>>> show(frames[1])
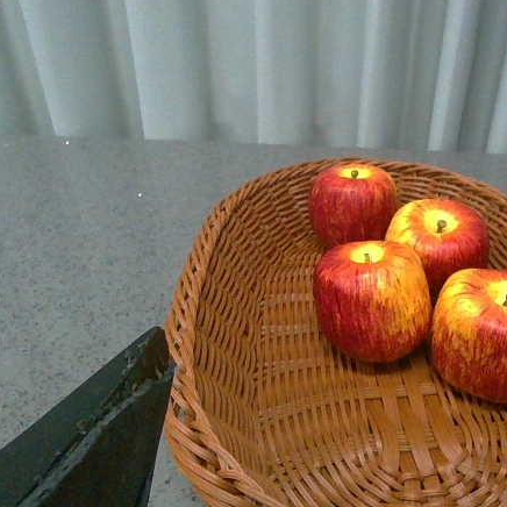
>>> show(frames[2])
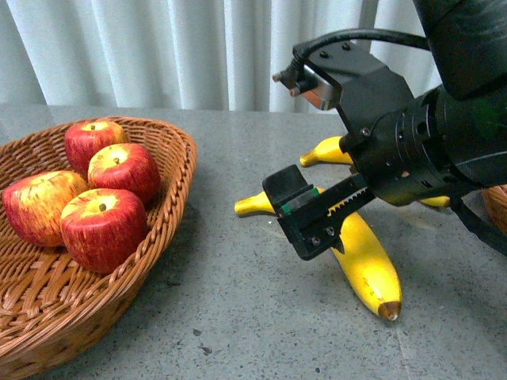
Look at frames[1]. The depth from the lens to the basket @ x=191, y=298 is 24.3 cm.
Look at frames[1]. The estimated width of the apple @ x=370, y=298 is 6.5 cm.
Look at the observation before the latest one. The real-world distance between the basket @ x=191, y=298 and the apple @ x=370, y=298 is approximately 9.5 cm.
